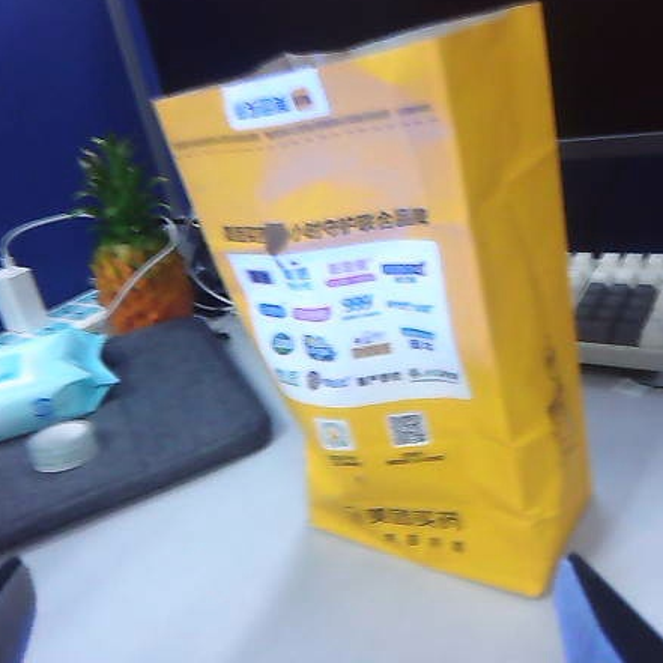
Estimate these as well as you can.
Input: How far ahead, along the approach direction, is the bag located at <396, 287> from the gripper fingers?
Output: 205mm
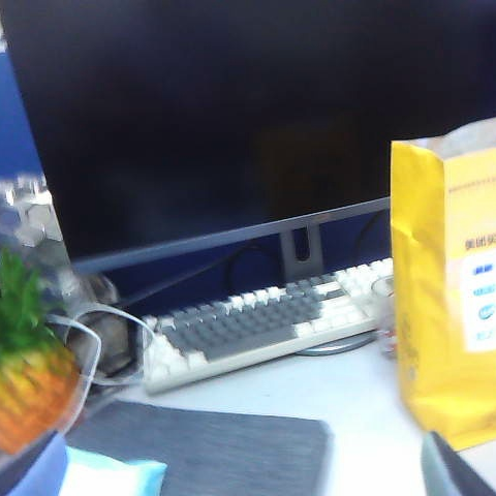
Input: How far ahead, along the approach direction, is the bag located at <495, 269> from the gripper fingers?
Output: 252mm
